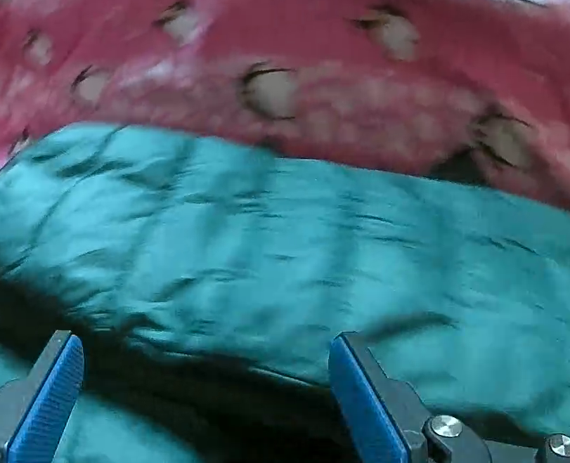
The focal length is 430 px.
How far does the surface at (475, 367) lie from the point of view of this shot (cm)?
It's 15 centimetres away.
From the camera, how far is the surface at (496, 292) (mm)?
I'd estimate 175 millimetres.
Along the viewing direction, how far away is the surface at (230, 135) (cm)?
The depth is 36 centimetres.
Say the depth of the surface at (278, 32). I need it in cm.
Roughly 32 centimetres.
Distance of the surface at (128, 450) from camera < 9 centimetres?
no
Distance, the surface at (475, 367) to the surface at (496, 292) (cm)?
approx 4 centimetres
